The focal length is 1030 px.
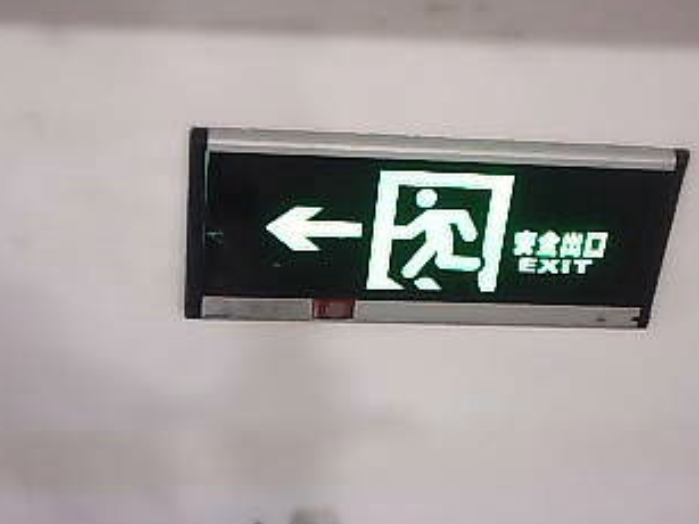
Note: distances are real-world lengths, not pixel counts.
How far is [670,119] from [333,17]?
19.3 cm

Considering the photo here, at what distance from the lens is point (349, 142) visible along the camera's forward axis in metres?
0.522

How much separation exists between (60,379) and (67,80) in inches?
7.16

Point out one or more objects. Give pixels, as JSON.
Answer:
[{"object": "black rectangular exit sign", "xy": [436, 228]}]

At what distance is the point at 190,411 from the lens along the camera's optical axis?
2.007 feet

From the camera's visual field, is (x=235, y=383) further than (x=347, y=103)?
Yes

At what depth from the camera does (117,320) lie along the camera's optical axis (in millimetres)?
566

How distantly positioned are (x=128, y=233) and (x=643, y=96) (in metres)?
0.277

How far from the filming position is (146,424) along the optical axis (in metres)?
0.612

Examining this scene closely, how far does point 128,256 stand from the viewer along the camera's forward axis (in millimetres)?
544

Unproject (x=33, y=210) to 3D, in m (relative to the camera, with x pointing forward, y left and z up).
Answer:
(0.520, 0.158, 0.026)

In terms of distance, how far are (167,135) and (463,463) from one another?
0.295 meters

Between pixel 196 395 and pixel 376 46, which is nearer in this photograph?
pixel 376 46

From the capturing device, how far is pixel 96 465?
0.623 m

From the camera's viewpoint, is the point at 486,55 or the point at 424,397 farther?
the point at 424,397

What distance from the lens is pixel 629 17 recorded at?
0.507 m

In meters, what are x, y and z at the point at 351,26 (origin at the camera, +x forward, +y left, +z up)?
(0.487, -0.001, 0.113)

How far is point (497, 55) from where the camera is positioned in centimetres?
50.8
